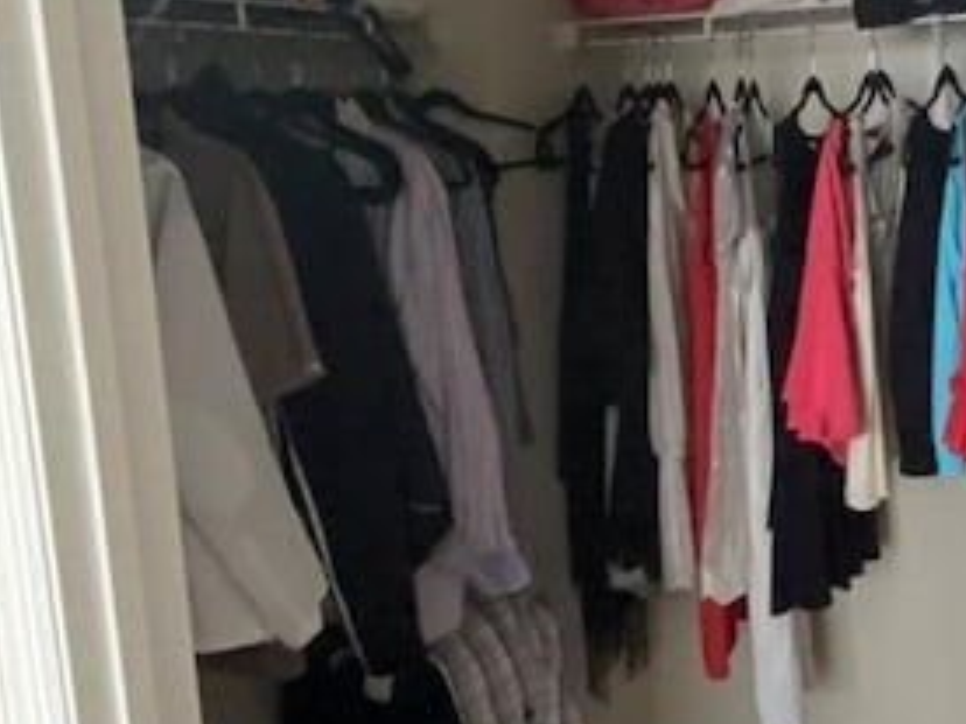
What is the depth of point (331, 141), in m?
1.95
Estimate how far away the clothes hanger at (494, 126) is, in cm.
228.1
